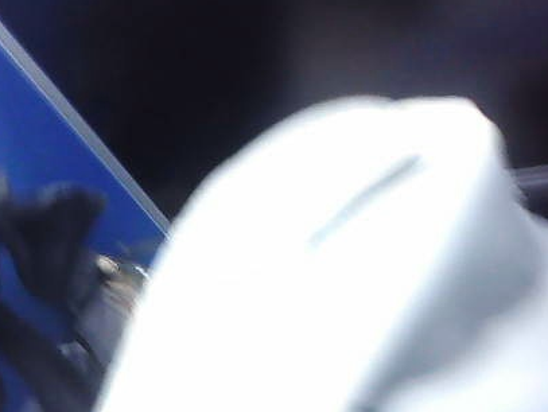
Prompt: How far away does the spot at (x=82, y=2) sit from the point where this was shot? Give it in mm.
Response: 380 mm

Prompt: Of the spot at (x=271, y=97) and the spot at (x=442, y=45), which is a longer way from the camera?
Response: The spot at (x=271, y=97)

Prompt: What's the depth of the spot at (x=92, y=43) in this frame? Give it in mm.
Response: 405 mm

Prompt: I want to know how far the spot at (x=245, y=73) is from the camera. Give it in mm.
Response: 373 mm

Prompt: Estimate depth: the spot at (x=178, y=191). Give it in mm.
Response: 499 mm

Prompt: Give the depth of the spot at (x=152, y=11) relative to the camera. Give it in mm.
Response: 363 mm

Prompt: Between the spot at (x=178, y=191) and the spot at (x=245, y=73), how far is it? Give it in mm.
Response: 157 mm

